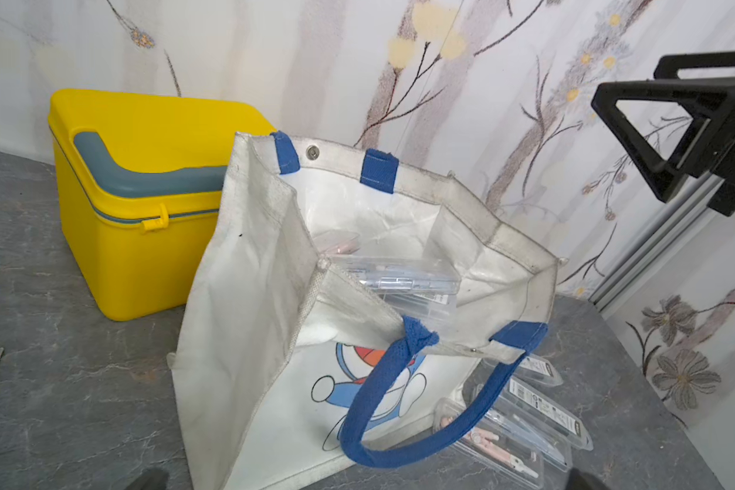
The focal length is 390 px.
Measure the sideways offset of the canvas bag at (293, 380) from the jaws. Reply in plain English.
To line the gripper up with the canvas bag at (293, 380), it needs to move 2.1 inches to the left.
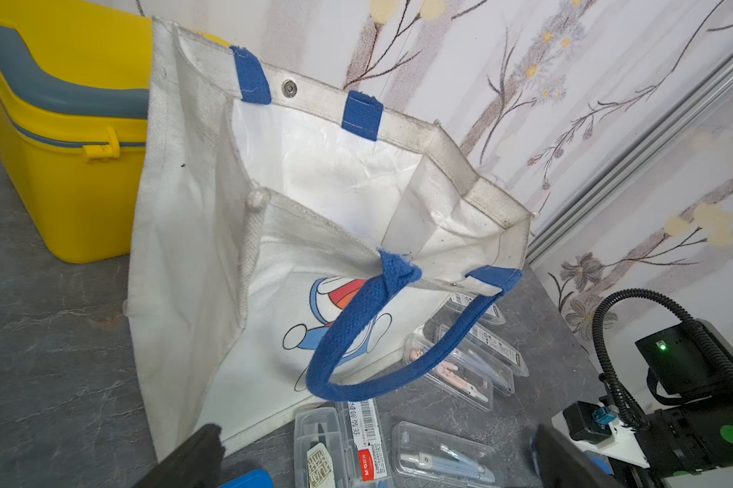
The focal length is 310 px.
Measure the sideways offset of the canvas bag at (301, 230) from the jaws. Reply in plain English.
To line the gripper up with the canvas bag at (301, 230), it needs to move 1.2 inches to the left.
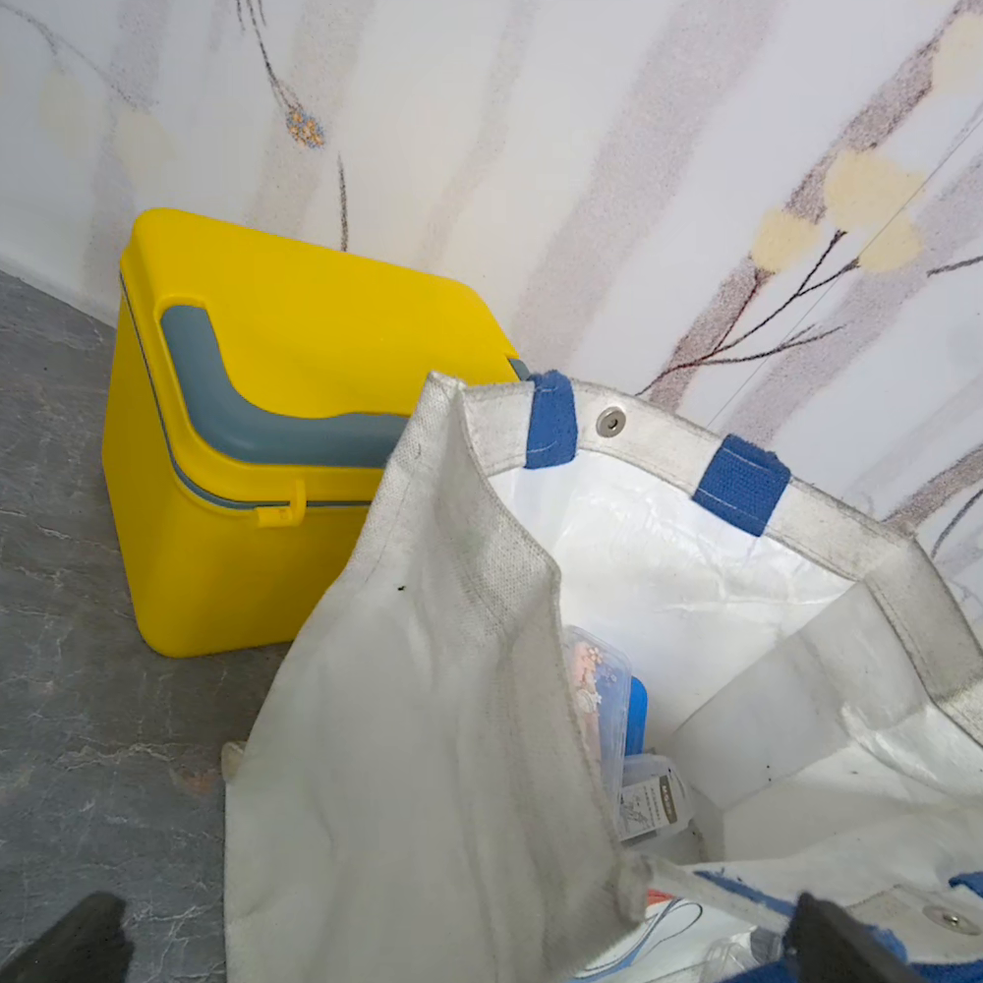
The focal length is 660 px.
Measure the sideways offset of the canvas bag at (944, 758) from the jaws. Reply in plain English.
To line the gripper up with the canvas bag at (944, 758), it needs to move 8.6 inches to the right.
